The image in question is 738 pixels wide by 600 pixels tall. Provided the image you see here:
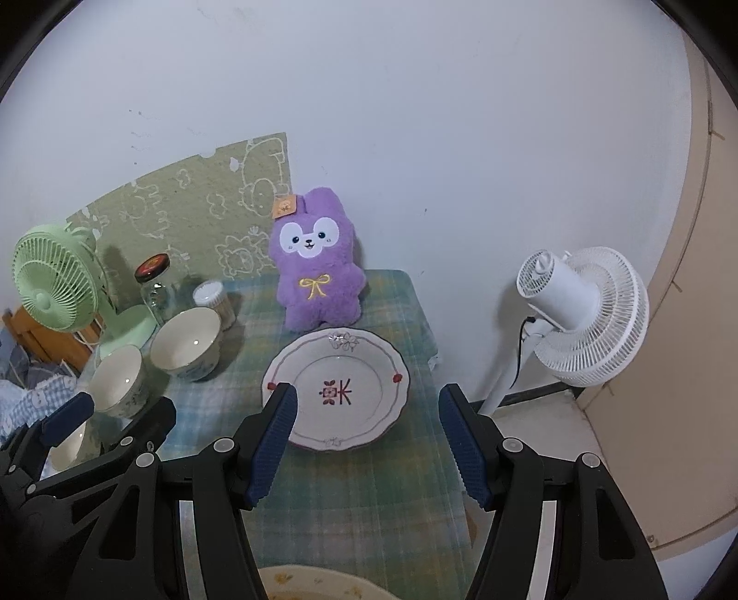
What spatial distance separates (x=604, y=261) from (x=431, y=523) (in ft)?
1.741

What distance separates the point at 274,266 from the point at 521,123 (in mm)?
543

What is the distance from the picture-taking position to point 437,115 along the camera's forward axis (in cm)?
36.2

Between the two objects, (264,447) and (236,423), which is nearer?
(264,447)

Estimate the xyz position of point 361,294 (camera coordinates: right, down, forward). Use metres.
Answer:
(-0.009, -0.037, 0.487)

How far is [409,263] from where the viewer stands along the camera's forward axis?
1.804 ft

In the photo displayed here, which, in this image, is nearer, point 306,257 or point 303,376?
point 303,376

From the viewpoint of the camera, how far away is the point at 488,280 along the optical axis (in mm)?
593

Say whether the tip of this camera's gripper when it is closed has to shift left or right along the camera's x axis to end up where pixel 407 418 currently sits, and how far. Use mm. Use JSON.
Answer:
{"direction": "right", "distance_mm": 46}

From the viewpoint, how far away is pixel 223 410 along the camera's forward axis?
1.081ft

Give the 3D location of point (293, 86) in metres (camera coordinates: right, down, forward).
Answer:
(-0.111, -0.346, 0.314)

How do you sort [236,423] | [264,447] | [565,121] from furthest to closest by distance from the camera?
1. [565,121]
2. [236,423]
3. [264,447]

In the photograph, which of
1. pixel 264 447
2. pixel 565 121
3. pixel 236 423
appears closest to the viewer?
pixel 264 447

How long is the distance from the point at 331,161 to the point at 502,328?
591 mm

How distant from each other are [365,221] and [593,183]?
0.526m

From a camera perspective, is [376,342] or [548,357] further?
[548,357]

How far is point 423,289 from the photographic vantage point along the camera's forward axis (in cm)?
59.6

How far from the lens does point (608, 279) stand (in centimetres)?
37.9

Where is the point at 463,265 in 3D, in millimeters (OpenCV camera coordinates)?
(200, -106, 561)

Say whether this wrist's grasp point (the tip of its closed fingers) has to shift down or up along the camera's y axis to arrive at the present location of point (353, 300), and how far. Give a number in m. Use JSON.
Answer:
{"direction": "up", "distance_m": 0.060}

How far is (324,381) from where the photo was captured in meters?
0.353

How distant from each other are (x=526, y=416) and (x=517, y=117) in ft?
3.530

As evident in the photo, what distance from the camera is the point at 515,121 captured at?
1.181 feet

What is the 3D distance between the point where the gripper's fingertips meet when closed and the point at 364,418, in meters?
0.199

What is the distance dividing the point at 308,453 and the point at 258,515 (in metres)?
0.096

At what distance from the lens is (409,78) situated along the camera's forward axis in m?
0.319

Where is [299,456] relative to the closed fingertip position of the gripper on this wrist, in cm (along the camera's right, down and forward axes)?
(-7.6, 12.0, 15.5)
